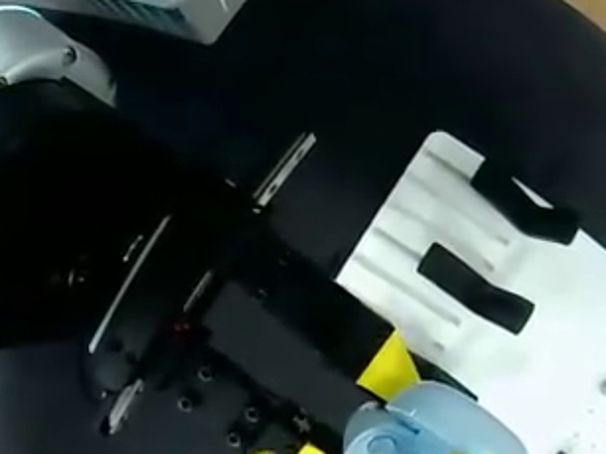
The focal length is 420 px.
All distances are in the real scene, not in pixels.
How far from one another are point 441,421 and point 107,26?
385 mm

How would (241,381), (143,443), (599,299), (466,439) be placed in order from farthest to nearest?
(143,443) → (599,299) → (241,381) → (466,439)

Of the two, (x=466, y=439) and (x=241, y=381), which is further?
(x=241, y=381)

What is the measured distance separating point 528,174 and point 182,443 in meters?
0.30

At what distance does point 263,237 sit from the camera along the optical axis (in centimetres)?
13.1

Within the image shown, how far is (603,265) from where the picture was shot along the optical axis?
0.23m

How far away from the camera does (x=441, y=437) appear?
0.318ft

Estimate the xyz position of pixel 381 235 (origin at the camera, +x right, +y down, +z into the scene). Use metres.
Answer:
(0.048, 0.005, 0.252)

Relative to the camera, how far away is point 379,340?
0.12 metres

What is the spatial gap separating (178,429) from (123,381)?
0.547 feet

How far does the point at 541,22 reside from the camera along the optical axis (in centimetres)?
26.4

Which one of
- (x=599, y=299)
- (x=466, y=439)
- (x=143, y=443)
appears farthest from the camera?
(x=143, y=443)

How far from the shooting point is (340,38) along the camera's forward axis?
280 mm

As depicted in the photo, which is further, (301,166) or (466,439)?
(301,166)

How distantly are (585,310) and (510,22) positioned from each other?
22.2 centimetres

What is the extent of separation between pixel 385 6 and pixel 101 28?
241mm

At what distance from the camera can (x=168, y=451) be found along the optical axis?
26.0cm

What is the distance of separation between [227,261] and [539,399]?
0.22 metres

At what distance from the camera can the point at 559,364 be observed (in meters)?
0.22

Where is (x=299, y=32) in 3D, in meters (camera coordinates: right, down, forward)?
(-0.008, -0.144, 0.285)

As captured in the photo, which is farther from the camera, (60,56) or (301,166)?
(301,166)

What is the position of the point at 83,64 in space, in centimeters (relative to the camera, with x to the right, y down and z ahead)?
(-9.5, -7.3, 15.3)

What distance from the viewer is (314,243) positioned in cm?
26.3
